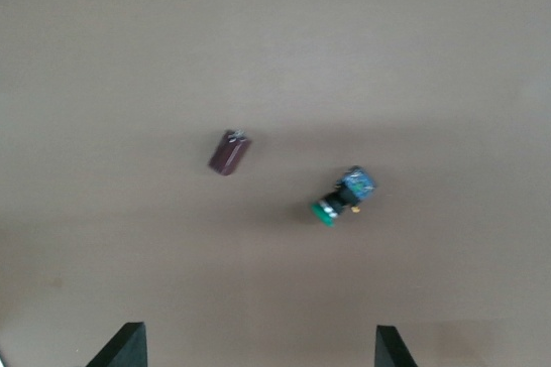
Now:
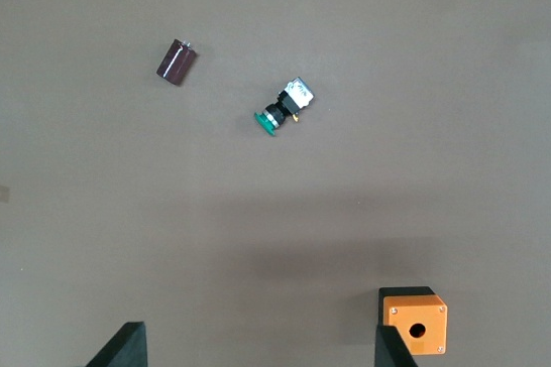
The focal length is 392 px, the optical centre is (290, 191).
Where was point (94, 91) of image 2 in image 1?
[143, 181]
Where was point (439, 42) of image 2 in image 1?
[510, 124]
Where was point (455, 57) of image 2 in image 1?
[527, 139]
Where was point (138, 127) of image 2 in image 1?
[190, 216]
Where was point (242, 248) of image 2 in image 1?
[298, 332]
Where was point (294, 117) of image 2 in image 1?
[353, 208]
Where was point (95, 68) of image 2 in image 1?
[143, 158]
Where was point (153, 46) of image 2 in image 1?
[203, 135]
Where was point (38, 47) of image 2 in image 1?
[85, 139]
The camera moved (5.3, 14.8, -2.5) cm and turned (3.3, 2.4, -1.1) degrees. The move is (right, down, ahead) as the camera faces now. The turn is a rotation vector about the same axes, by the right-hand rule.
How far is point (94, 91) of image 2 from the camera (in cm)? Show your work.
Same point in image 1: (143, 181)
Lens distortion: small
Without the rotation = (143, 181) rotated by (-3.3, -2.4, 1.1) degrees = (124, 201)
Parallax in y = 201 - 91 = 110 px
Pixels from centre = 201 - 191 = 10 px
Depth = (focal length · move down - pixels from centre · move ahead) / parallax = (392 · 14.8 - 10 · (-2.5)) / 110 = (5801.6 - (-25)) / 110 = 5826.6 / 110 = 53.0 cm
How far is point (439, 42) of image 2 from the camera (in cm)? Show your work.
Same point in image 1: (510, 124)
Lens distortion: small
Without the rotation = (510, 124) rotated by (-3.3, -2.4, 1.1) degrees = (488, 152)
Parallax in y = 152 - 42 = 110 px
Pixels from centre = 152 - 191 = -39 px
Depth = (focal length · move down - pixels from centre · move ahead) / parallax = (392 · 14.8 - (-39) · (-2.5)) / 110 = (5801.6 - 97.5) / 110 = 5704.1 / 110 = 51.9 cm
